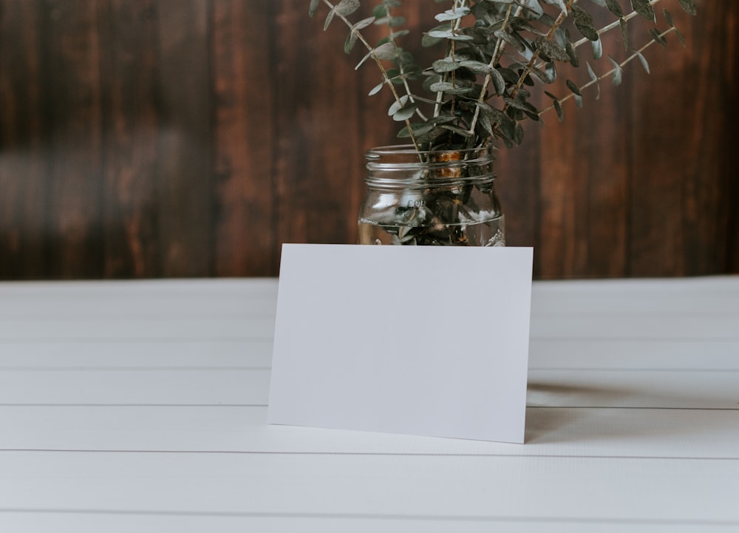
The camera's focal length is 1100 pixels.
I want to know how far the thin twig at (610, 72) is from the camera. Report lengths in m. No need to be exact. Approximately 0.63 m.
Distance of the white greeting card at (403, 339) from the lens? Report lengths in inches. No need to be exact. 24 in.
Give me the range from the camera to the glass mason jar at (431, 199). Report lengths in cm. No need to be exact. Roughly 63 cm.
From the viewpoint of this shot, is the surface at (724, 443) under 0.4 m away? no
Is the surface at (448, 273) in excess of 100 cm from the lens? no
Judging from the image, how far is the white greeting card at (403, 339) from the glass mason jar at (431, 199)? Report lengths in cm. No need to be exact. Roughly 8 cm in a straight line.
